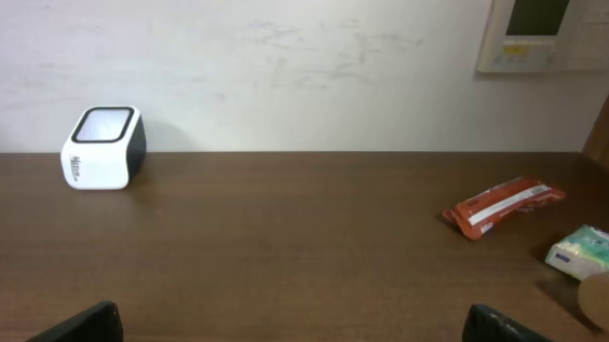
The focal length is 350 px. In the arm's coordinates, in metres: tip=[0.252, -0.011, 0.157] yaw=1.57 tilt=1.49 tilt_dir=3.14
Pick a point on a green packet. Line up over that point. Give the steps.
Green packet: pixel (592, 252)
Where the gripper would land: below the picture
Error right in the picture ≈ 0.294 m
Error up in the picture ≈ 0.202 m
Picture right, in the arm's axes = (cos(yaw), sin(yaw)) = (cos(1.57), sin(1.57)) = (0.001, 1.000)
Picture up, in the arm's axes = (-sin(yaw), cos(yaw)) = (-1.000, 0.001)
Move = error right × picture right + error up × picture up = 0.294 × (0.001, 1.000) + 0.202 × (-1.000, 0.001) = (-0.202, 0.294) m
Target = tip + move = (0.252, -0.011) + (-0.202, 0.294) = (0.050, 0.283) m
Length of the move = √((-0.202)² + 0.294²) = 0.357 m
Lined up to begin with (within 0.02 m)? 0.357 ≥ 0.02, so no
